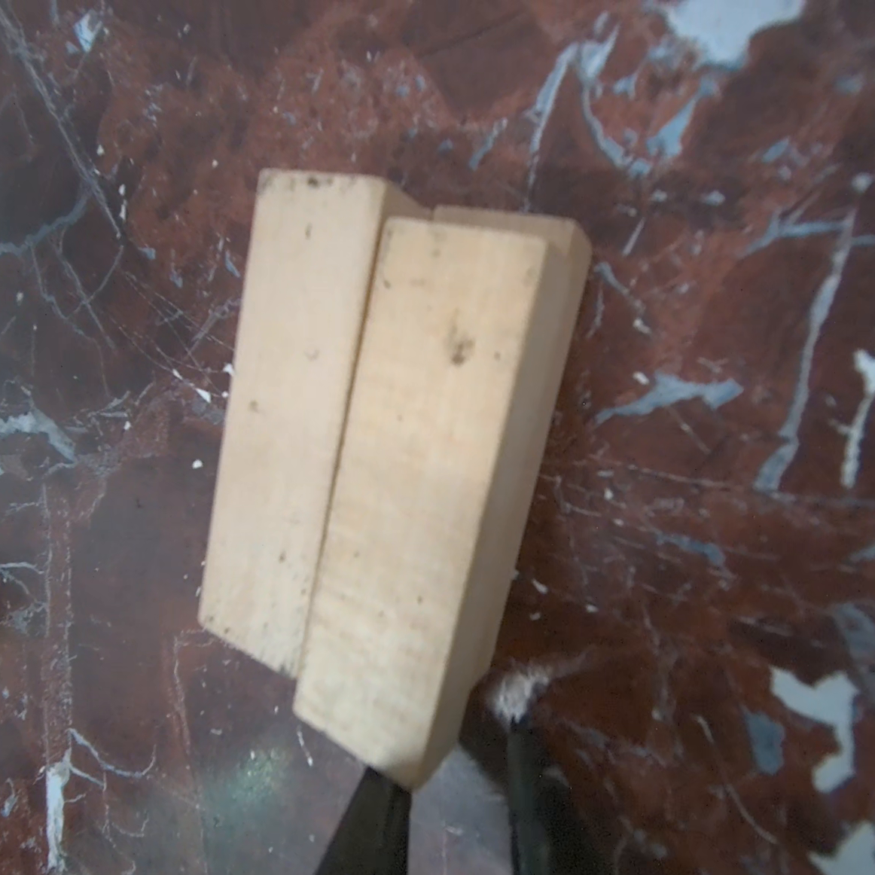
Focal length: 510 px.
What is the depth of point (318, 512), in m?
0.081
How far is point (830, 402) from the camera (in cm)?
7.5
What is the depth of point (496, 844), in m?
0.101
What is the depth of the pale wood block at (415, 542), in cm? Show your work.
Physical size ≈ 7.5 cm
Edge pixels: (364, 761), (490, 229)
Apparent size = √((490 − 364)² + (761 − 229)²) = 547 px
Distance = focal length × physical size / apparent size = 510 × 7.5 / 547 = 7.0 cm
